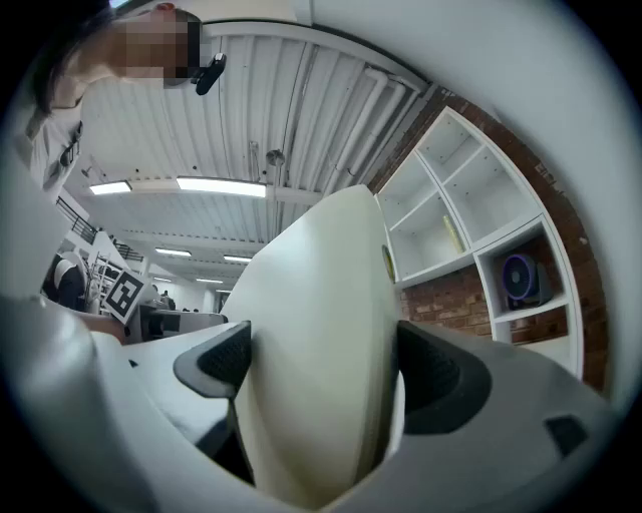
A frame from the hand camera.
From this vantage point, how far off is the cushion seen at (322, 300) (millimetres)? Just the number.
75

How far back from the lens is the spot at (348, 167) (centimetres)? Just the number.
159

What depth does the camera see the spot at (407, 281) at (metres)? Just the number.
0.80

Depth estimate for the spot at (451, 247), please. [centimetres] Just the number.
71

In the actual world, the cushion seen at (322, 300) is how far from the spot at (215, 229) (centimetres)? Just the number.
411

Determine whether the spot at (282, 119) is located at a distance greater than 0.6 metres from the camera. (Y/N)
Y.

